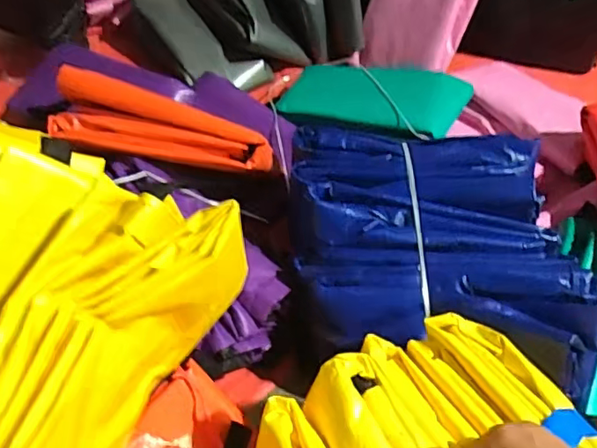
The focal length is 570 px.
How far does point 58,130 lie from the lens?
2.536 feet

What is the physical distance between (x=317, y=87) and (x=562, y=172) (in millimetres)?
439

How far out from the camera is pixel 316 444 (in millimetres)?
459

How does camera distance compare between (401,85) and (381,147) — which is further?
(401,85)

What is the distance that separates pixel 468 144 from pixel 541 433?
0.456 meters

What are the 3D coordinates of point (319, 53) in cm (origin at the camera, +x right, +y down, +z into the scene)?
(4.2, -34.6, 114.7)

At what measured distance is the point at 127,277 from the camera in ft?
1.575

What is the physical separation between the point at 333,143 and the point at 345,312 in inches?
9.49

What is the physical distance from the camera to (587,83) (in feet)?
3.877

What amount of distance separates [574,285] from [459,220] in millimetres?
145

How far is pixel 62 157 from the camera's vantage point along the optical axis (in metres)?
0.622

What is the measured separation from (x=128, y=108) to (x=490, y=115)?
61.0cm

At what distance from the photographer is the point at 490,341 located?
1.680 ft

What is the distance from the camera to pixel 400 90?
0.960m

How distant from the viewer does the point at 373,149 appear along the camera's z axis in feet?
2.489

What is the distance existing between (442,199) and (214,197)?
12.54 inches

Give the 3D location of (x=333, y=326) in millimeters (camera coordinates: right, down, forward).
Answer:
(40, 119, 653)

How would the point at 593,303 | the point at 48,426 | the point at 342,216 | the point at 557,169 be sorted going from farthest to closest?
the point at 557,169 → the point at 342,216 → the point at 593,303 → the point at 48,426

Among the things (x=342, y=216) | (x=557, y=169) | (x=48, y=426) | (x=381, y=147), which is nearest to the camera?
(x=48, y=426)

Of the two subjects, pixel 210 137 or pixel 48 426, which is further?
pixel 210 137

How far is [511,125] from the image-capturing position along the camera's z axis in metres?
0.974

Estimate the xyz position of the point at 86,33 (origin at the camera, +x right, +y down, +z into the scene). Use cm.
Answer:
(-45.9, -41.2, 122.6)
